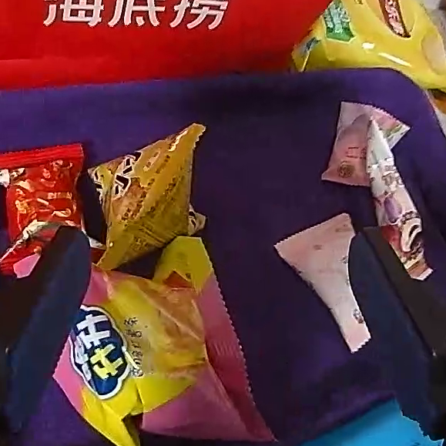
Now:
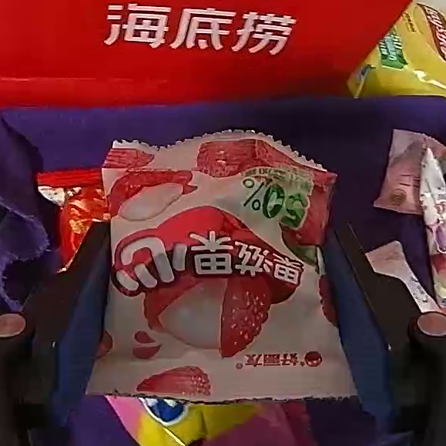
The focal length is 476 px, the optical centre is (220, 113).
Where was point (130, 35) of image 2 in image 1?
[67, 14]
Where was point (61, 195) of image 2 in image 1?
[6, 176]
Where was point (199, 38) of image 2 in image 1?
[136, 16]
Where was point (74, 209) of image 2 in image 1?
[19, 189]
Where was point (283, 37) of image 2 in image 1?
[220, 11]
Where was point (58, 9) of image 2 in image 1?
out of view
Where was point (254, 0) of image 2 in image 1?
out of view
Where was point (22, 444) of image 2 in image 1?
on the gripper
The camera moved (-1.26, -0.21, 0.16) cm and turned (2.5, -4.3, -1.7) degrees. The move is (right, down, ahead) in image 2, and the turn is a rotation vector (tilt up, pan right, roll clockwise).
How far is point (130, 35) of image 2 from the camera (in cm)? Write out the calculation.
Same point in image 1: (67, 14)
Lens distortion: too large to triangulate
Depth ≈ 22.7 cm
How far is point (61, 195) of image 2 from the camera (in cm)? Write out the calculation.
Same point in image 1: (6, 176)
Lens distortion: too large to triangulate
Depth ≈ 23.0 cm
